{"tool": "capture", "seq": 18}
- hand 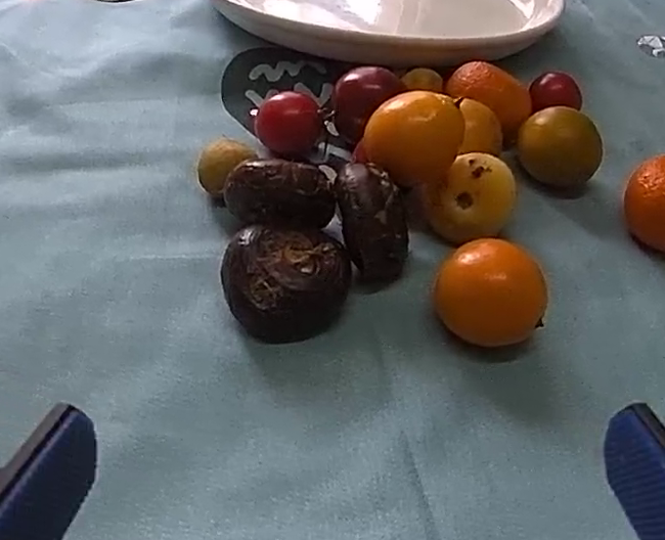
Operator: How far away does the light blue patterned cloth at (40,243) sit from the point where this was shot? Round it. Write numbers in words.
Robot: twenty-four centimetres
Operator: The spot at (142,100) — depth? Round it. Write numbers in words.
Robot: thirty-one centimetres
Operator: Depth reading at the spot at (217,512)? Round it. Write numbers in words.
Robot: seventeen centimetres
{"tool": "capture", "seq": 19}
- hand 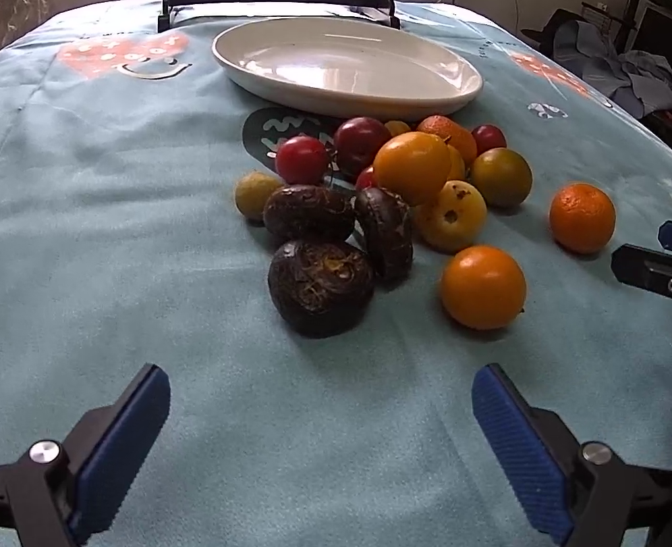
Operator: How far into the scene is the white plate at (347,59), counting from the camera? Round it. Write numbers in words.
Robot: forty-one centimetres
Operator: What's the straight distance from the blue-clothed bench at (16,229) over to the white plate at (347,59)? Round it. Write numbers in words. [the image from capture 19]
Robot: thirty-six centimetres
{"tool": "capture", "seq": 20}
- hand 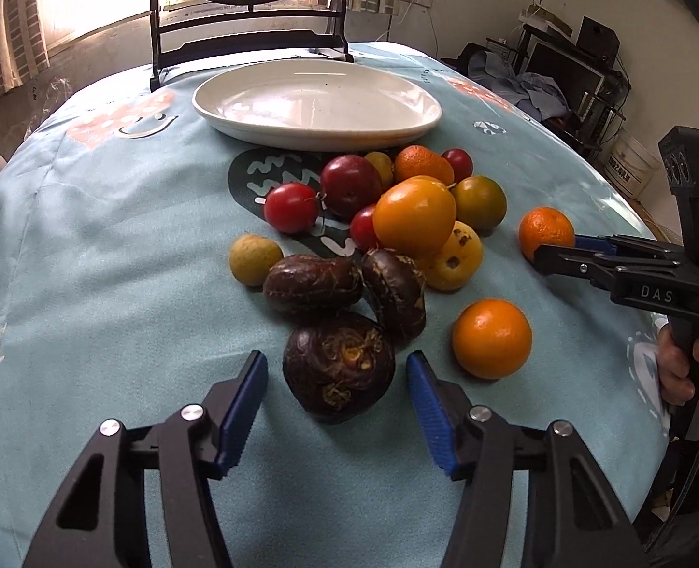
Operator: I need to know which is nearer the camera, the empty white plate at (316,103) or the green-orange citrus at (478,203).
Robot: the green-orange citrus
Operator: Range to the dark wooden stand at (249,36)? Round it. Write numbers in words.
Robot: thirty-seven centimetres
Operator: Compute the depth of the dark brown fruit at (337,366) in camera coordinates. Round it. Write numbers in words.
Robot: ten centimetres
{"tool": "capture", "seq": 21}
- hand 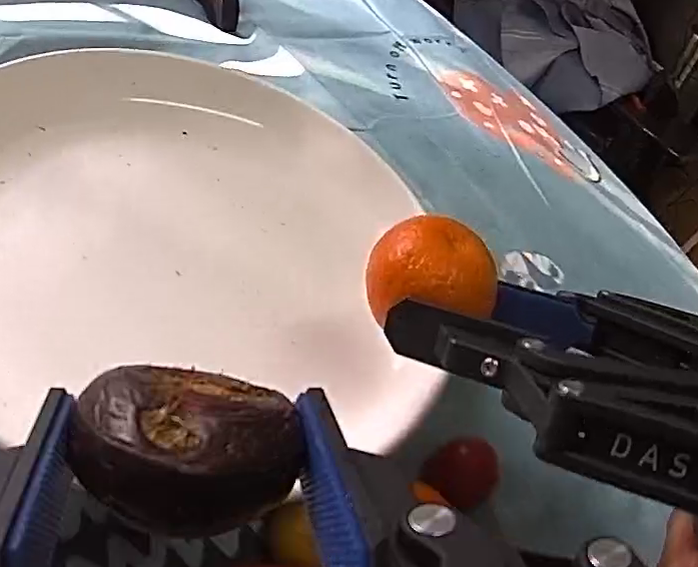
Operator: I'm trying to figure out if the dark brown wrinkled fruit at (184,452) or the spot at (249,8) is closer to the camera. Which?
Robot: the dark brown wrinkled fruit at (184,452)
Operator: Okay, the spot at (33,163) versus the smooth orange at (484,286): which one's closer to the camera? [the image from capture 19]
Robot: the smooth orange at (484,286)
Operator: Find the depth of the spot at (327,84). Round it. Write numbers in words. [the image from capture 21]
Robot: forty-three centimetres
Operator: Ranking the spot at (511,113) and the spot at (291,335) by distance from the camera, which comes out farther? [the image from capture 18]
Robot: the spot at (511,113)
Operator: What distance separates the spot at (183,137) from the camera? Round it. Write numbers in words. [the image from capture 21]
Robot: thirty-two centimetres
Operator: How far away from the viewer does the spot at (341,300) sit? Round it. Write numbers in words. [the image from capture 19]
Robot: sixteen centimetres
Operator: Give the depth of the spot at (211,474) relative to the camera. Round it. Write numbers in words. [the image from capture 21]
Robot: ten centimetres
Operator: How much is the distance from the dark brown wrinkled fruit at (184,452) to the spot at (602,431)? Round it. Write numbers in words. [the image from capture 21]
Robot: nine centimetres
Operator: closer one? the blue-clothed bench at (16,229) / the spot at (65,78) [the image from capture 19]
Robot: the blue-clothed bench at (16,229)
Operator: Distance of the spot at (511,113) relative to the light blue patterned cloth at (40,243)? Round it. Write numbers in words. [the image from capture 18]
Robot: twenty-two centimetres
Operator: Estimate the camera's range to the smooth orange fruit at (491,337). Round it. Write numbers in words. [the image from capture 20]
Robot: eleven centimetres
